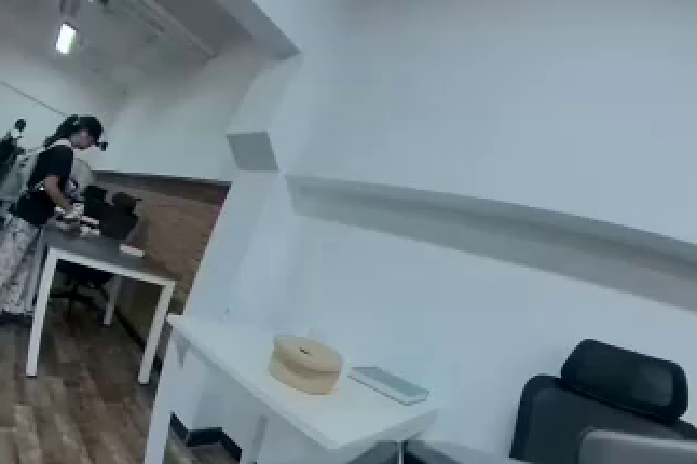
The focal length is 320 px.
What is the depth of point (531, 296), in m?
1.03
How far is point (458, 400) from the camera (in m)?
1.07
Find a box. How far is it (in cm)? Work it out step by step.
Position in the image: (309, 361)
Endpoints: (271, 353), (339, 376)
Apparent size = sqrt((339 - 271)**2 + (376 - 353)**2) = 72 px
Real size ~ 19.0 cm
Distance = focal length * real size / apparent size = 320 * 19.0 / 72 = 84.4 cm
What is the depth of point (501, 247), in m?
1.11
